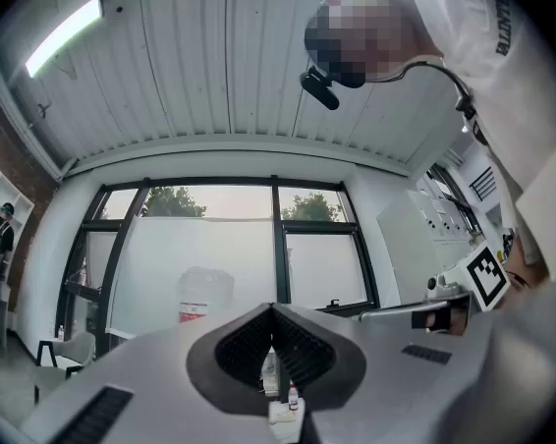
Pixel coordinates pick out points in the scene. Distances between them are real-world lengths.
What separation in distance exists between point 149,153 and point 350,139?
2.453 m

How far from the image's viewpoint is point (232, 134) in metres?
1.530

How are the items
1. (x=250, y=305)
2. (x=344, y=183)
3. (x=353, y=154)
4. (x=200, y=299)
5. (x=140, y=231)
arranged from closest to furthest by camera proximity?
(x=200, y=299) → (x=250, y=305) → (x=140, y=231) → (x=353, y=154) → (x=344, y=183)

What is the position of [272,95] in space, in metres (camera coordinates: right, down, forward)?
(-0.037, -1.254, 1.234)

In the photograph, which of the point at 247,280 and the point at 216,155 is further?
the point at 216,155

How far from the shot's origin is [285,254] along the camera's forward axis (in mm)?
1269

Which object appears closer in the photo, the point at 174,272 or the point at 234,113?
the point at 174,272

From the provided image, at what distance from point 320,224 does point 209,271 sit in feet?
3.921

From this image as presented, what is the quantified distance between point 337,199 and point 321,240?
729mm

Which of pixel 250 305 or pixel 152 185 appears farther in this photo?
pixel 152 185

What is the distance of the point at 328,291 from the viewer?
121.4cm

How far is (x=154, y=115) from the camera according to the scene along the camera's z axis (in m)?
1.135

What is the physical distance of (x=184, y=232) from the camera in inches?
51.61

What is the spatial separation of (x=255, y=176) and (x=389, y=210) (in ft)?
4.848

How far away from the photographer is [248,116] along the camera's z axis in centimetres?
139.4

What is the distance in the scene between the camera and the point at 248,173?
1.735 meters

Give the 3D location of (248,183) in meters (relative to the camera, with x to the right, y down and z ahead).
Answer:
(-0.354, -0.468, 1.726)

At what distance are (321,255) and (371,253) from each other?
531mm

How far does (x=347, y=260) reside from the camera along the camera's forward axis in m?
1.396

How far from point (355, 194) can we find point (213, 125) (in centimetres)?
182.1

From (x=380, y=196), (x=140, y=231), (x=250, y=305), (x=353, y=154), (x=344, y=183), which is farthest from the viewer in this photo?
(x=344, y=183)

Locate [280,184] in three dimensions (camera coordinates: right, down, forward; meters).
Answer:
(0.032, -0.462, 1.785)

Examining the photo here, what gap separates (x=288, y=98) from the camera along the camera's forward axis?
4.171 ft
